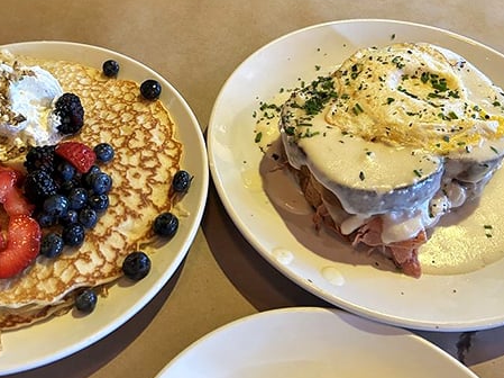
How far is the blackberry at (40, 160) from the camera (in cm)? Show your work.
Endpoints: (25, 158), (56, 158)
Real span ≈ 2.2 cm
Span in pixels = 56 - 25 = 31 px
Focal length ≈ 640 px
Distance = focal length · real span / span in pixels = 640 · 2.2 / 31 = 45.4 cm
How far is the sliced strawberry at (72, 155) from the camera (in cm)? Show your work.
Endpoints: (59, 142), (91, 168)
Real span ≈ 2.9 cm
Span in pixels = √((91 - 59)² + (168 - 142)²) = 41 px
Distance = focal length · real span / span in pixels = 640 · 2.9 / 41 = 45.3 cm
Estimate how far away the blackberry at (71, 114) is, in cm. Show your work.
Endpoints: (69, 92), (69, 136)
Real span ≈ 3.3 cm
Span in pixels = 136 - 92 = 44 px
Distance = focal length · real span / span in pixels = 640 · 3.3 / 44 = 48.0 cm
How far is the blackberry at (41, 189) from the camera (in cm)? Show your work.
Endpoints: (29, 172), (47, 199)
Real span ≈ 2.2 cm
Span in pixels = √((47 - 29)² + (199 - 172)²) = 32 px
Distance = focal length · real span / span in pixels = 640 · 2.2 / 32 = 44.0 cm
